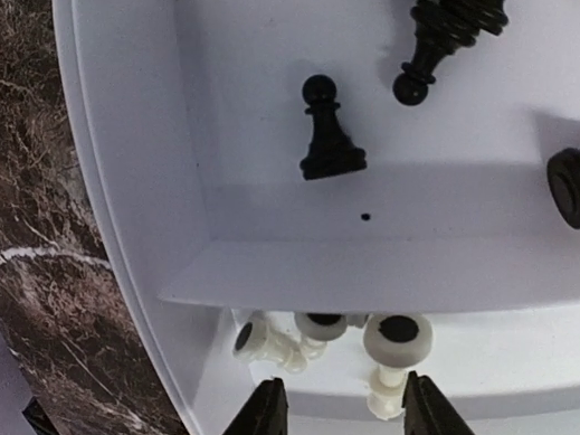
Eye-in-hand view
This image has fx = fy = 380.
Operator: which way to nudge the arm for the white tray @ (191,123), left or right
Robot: Left
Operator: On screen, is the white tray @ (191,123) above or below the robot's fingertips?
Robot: Above
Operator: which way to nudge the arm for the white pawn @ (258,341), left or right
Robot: Left
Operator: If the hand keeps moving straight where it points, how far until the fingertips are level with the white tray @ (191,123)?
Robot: 3.8 centimetres
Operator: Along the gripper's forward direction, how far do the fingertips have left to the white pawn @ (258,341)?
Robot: 2.0 centimetres
